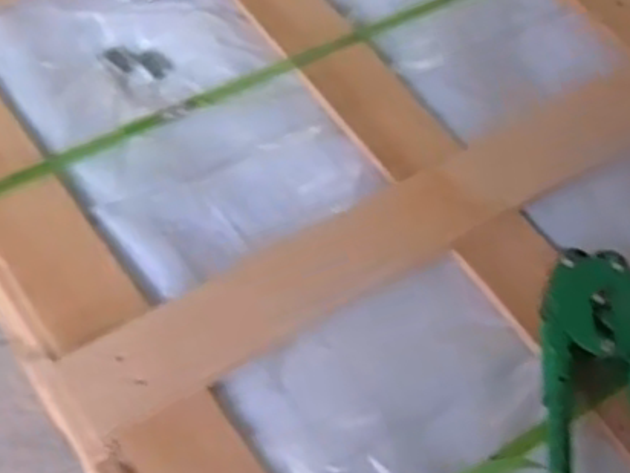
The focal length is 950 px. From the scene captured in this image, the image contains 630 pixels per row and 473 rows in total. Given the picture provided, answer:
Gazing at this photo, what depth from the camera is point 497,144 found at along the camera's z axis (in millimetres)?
945

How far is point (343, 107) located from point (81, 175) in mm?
258

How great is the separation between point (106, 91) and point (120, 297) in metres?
0.242

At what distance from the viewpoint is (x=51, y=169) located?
91.5 centimetres

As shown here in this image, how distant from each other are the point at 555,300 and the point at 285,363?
23.5 centimetres

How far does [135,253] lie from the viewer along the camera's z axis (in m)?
0.864

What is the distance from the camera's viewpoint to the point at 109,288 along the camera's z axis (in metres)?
0.841

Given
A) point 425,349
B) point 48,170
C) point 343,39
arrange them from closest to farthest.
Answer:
point 425,349
point 48,170
point 343,39

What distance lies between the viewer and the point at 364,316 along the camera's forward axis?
83.3 cm

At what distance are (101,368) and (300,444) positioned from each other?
0.167 metres

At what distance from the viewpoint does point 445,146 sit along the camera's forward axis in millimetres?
937

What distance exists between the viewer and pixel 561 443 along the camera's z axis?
2.405ft

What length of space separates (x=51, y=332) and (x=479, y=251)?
0.375 metres

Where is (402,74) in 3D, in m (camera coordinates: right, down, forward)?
(0.092, -0.165, 1.002)

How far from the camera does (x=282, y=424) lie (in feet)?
2.531

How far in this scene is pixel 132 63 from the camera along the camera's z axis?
39.65 inches

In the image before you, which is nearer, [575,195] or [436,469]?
[436,469]

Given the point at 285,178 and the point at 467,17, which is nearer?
the point at 285,178

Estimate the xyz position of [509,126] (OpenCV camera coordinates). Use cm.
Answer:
(19.5, -10.9, 95.5)

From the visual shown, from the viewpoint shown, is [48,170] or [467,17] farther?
[467,17]

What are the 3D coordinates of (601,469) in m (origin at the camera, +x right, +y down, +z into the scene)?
(0.227, 0.184, 0.726)

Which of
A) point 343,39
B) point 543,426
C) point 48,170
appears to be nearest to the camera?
point 543,426

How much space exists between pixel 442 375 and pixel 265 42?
425 mm
